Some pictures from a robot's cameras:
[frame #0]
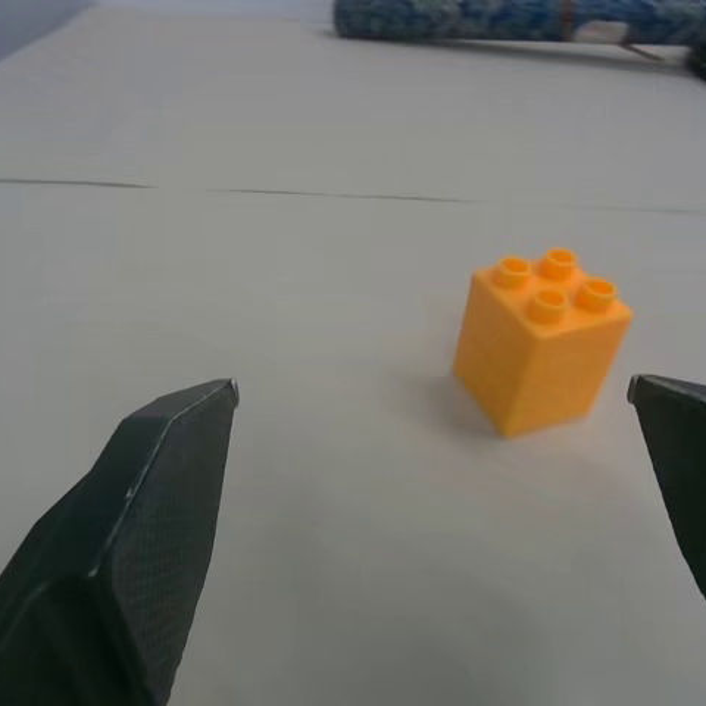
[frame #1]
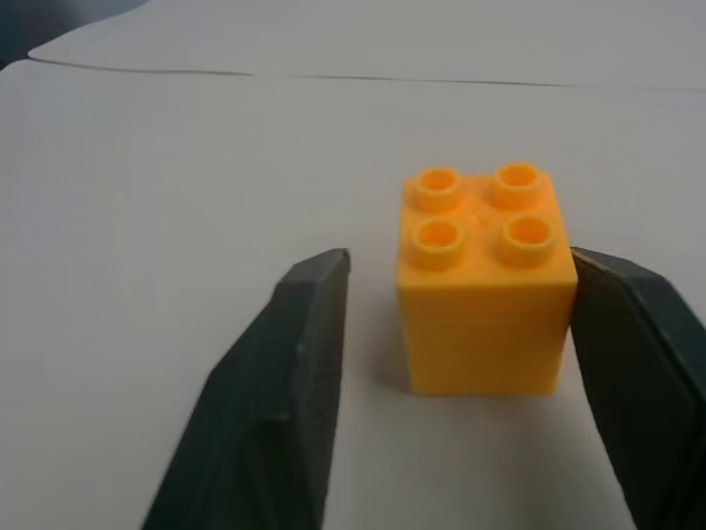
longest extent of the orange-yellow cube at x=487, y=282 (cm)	4.5
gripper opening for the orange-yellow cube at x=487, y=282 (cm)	3.0
